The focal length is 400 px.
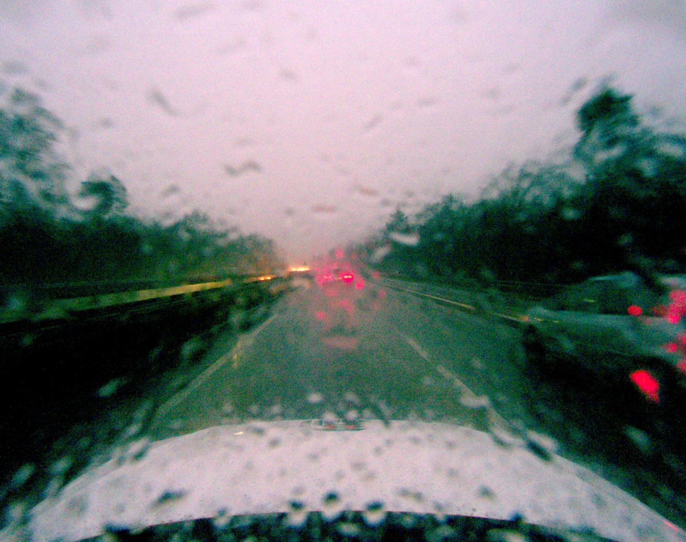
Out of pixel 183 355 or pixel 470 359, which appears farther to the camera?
pixel 183 355

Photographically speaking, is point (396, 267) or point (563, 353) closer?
point (563, 353)

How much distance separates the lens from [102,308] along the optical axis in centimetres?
699

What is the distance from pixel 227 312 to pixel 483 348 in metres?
7.70

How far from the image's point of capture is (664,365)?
402 cm

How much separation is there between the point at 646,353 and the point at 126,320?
747cm

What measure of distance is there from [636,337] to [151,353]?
22.0ft

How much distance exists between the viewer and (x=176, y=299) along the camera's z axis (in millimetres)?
9437

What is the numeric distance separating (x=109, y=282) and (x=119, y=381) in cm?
319

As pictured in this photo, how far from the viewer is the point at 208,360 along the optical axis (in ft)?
22.2

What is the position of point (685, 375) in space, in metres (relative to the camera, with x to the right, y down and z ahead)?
(3.14, 0.95, 3.86)

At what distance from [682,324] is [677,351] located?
0.82ft

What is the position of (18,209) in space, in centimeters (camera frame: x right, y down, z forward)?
(-3537, -659, 4192)

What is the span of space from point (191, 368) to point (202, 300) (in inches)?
180

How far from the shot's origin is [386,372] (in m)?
5.87

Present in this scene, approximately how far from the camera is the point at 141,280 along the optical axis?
338 inches

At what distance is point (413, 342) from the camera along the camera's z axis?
8.18 m

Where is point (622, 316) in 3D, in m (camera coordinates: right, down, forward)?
(3.19, 0.52, 4.78)

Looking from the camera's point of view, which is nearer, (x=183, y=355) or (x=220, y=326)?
(x=183, y=355)

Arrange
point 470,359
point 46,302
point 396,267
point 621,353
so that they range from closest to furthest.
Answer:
point 621,353 < point 46,302 < point 470,359 < point 396,267

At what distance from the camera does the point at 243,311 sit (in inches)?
515

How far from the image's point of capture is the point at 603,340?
4.86 meters

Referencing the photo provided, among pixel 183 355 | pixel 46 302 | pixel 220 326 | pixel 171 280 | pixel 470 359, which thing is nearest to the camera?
pixel 46 302
